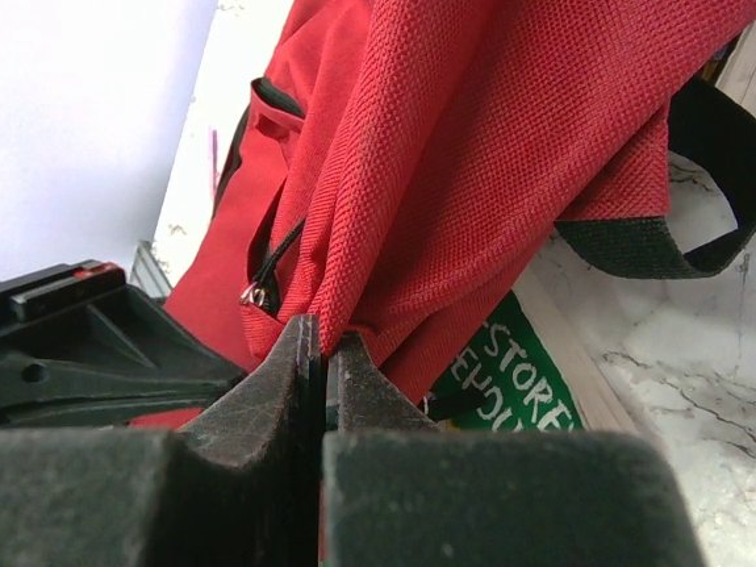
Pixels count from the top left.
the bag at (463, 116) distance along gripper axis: 3.7 cm.
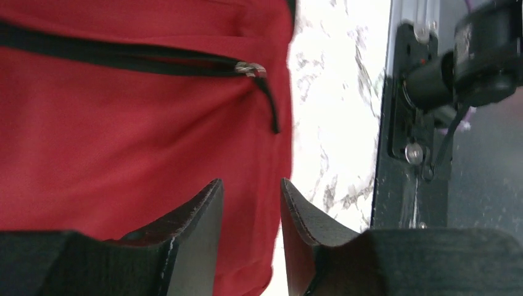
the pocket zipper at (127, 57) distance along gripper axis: 7.2 cm.
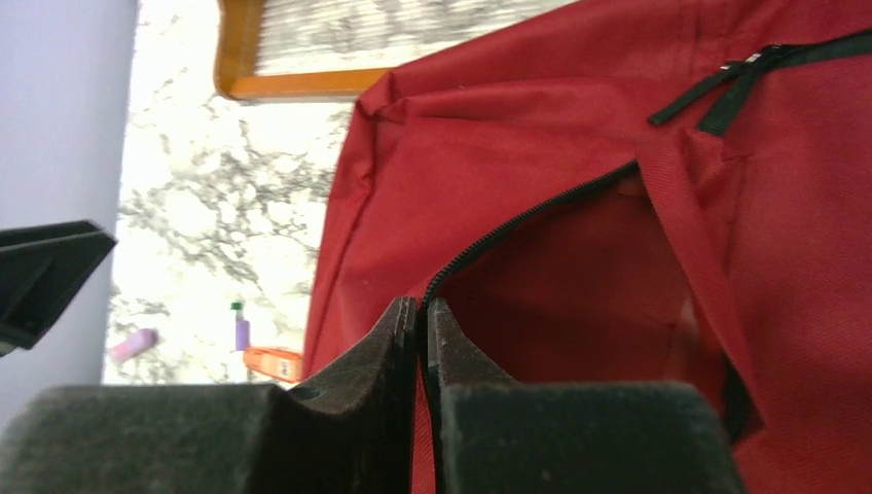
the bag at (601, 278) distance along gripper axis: 4.0 cm.
